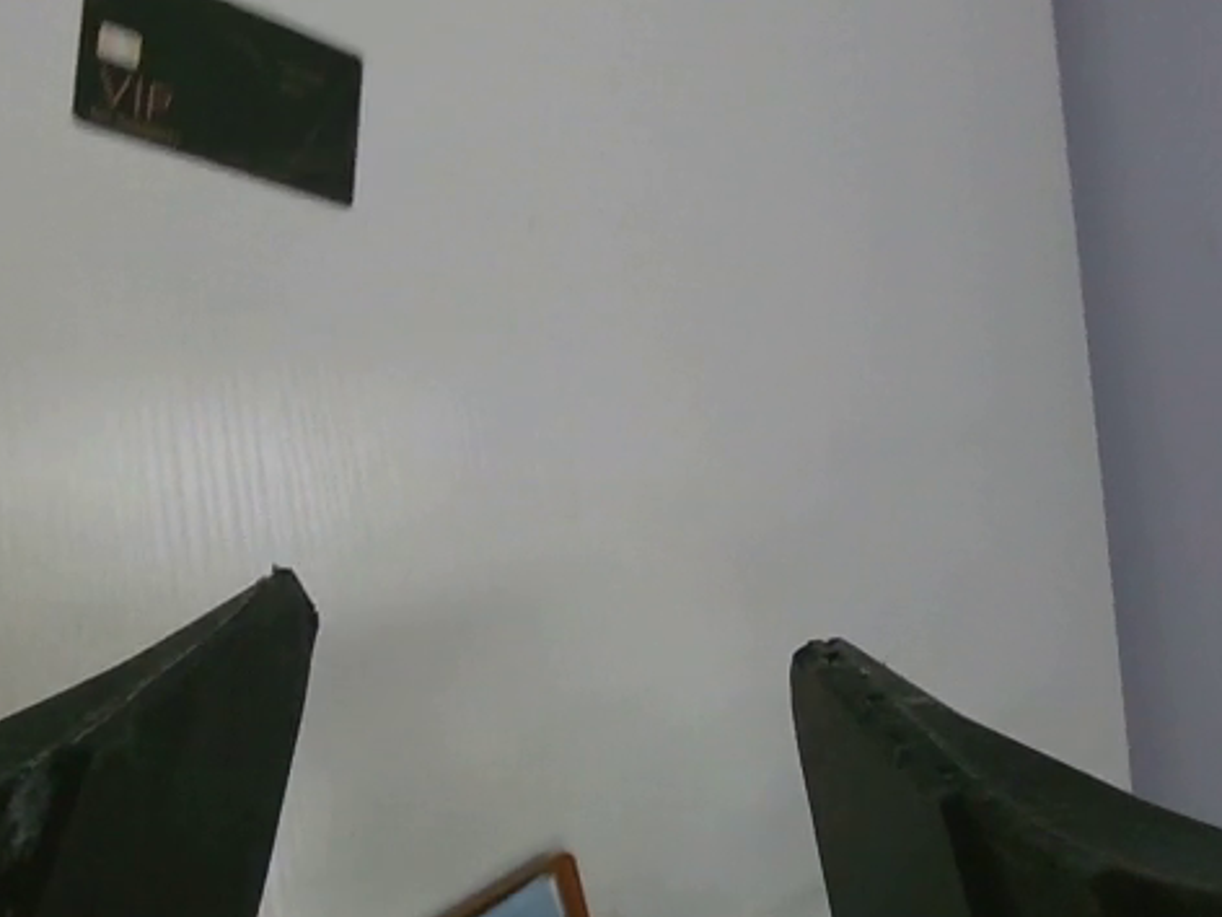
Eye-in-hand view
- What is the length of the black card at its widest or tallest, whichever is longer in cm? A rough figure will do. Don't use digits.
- eight centimetres
